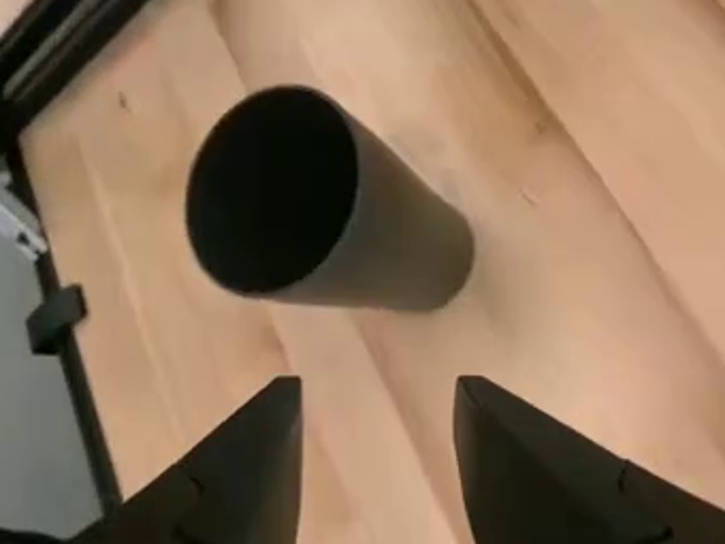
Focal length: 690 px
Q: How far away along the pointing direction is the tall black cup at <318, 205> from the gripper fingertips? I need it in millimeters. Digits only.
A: 204
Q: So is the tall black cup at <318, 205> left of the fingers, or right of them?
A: left
